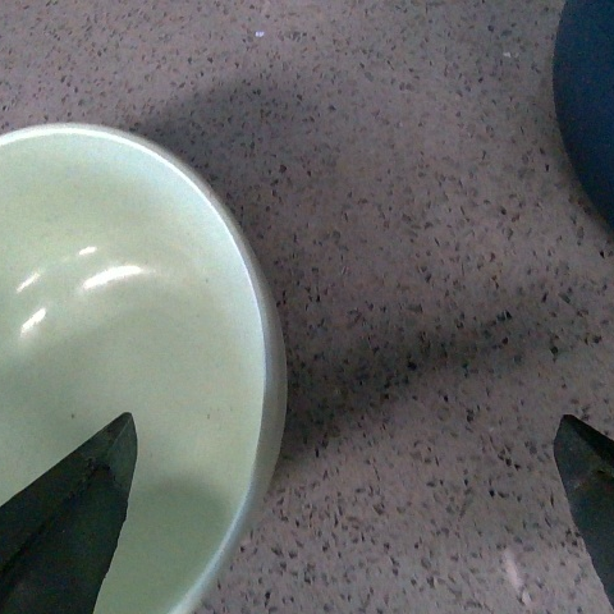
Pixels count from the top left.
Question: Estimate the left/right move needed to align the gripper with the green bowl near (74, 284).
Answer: Left by 7.8 centimetres

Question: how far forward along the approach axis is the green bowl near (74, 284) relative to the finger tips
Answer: Around 6.9 centimetres

